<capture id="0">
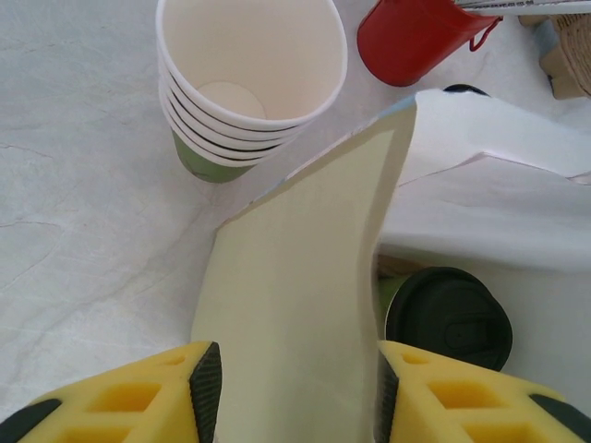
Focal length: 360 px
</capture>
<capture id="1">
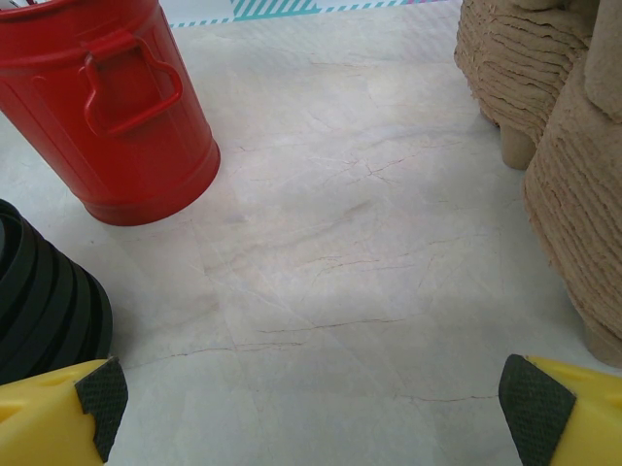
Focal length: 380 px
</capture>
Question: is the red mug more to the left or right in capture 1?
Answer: left

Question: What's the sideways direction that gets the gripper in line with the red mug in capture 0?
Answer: right

